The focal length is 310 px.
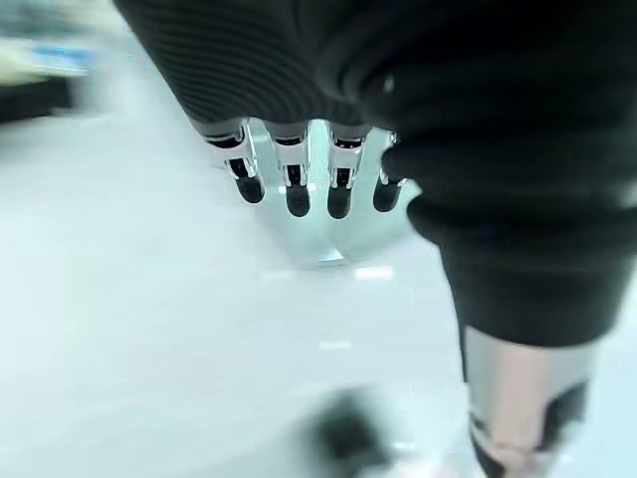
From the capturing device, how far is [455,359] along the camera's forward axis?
34.3 cm

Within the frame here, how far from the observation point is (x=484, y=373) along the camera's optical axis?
80mm

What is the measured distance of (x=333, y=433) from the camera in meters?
0.26

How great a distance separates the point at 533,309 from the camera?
6.2cm

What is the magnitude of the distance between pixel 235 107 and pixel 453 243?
6.6cm

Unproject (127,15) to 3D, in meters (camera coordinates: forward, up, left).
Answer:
(0.064, 0.050, 0.041)

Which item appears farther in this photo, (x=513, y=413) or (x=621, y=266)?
(x=513, y=413)

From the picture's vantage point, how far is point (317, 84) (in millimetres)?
69

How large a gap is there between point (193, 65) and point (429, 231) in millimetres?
65

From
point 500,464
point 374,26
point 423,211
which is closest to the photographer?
point 374,26

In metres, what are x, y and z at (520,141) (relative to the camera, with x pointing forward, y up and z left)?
(0.045, 0.017, -0.028)

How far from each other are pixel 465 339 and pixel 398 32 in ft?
0.23

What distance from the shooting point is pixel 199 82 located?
0.251 feet

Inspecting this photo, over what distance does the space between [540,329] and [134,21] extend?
4.10 inches

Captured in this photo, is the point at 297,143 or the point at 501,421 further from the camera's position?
the point at 297,143

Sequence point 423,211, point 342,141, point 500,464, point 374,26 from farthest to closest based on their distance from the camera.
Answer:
point 342,141
point 500,464
point 423,211
point 374,26

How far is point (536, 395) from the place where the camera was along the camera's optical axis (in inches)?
2.98

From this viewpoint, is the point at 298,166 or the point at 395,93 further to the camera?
the point at 298,166

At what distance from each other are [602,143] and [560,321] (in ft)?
0.11

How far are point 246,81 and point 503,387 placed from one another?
0.317ft

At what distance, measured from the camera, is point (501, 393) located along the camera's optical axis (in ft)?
0.26

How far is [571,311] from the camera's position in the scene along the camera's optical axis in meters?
0.06

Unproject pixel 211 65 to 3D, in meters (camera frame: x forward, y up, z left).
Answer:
(0.068, 0.043, 0.025)
